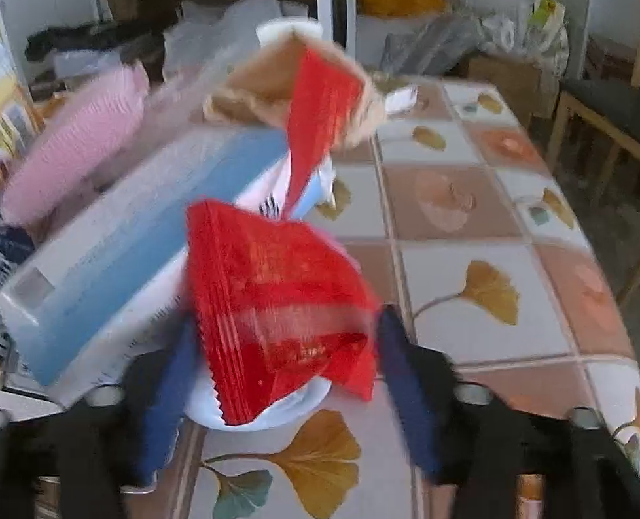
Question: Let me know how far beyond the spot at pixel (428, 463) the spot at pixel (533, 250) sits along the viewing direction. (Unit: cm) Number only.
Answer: 18.1

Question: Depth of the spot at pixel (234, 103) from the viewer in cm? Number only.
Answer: 16.0

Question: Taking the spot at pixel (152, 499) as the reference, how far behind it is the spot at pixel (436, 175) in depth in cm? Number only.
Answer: 17.6

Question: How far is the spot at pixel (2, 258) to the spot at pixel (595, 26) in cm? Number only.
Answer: 181.6

